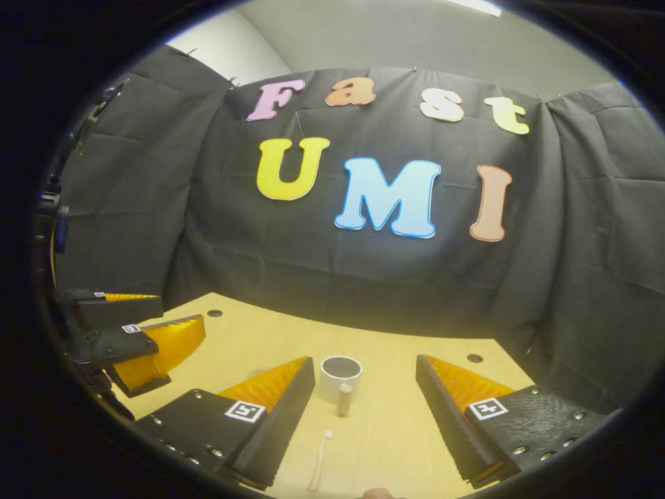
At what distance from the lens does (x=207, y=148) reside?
0.964m

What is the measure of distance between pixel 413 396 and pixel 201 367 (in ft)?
1.587

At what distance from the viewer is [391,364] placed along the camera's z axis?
492mm

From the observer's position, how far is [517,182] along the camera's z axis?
0.595m

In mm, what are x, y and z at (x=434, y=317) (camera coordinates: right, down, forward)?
(358, 278, 693)

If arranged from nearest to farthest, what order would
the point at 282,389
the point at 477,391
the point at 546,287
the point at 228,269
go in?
the point at 477,391 → the point at 282,389 → the point at 546,287 → the point at 228,269

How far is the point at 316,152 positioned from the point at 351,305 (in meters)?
0.699

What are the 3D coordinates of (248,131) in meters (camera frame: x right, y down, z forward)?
(-0.446, -0.658, 0.898)

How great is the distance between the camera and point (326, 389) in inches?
13.34

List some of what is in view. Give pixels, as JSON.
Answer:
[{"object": "white cup", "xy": [339, 374]}, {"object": "white toothbrush", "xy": [319, 465]}]

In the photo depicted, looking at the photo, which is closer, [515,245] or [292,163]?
[515,245]

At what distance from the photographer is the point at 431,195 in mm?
702

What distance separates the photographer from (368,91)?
0.791m

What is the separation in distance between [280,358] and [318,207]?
23.53 inches

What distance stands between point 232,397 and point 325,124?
103.8 centimetres

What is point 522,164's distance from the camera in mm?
585

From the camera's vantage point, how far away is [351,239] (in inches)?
30.76
